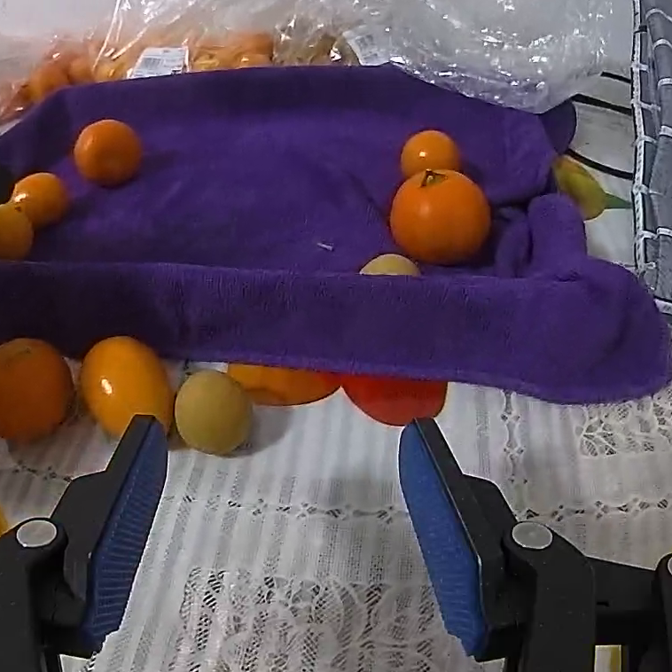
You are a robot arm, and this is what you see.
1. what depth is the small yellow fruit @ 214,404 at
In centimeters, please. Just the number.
17.5
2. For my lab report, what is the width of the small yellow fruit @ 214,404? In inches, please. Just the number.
1.0
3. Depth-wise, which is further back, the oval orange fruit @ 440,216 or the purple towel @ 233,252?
purple towel
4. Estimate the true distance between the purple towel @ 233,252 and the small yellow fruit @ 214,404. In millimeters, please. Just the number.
99
